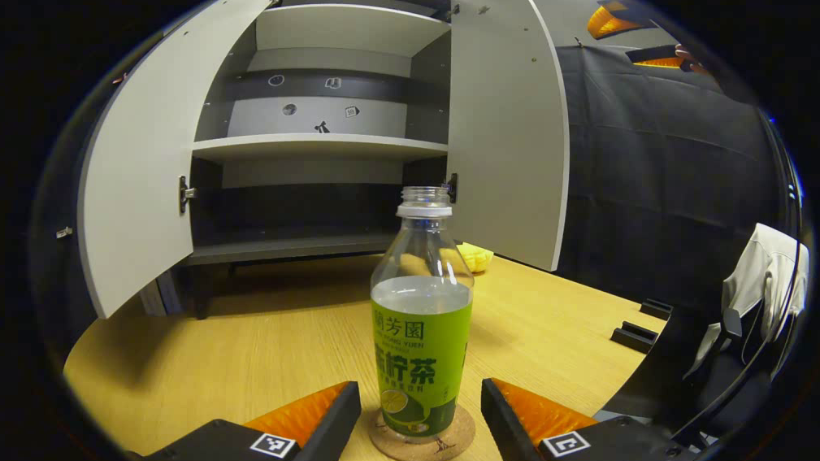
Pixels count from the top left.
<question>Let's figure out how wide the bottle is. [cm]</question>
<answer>Approximately 5.8 centimeters</answer>
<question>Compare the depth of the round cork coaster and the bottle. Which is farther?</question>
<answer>The round cork coaster</answer>
